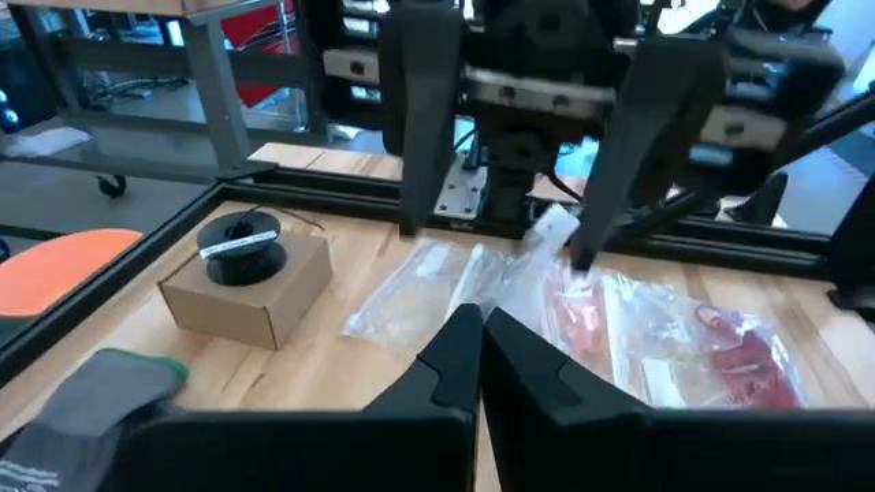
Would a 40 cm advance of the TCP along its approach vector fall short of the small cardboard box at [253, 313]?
No.
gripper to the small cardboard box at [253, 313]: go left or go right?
Left.
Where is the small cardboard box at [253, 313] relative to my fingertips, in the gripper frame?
Left 16.3 cm; down 11.6 cm; forward 22.3 cm.
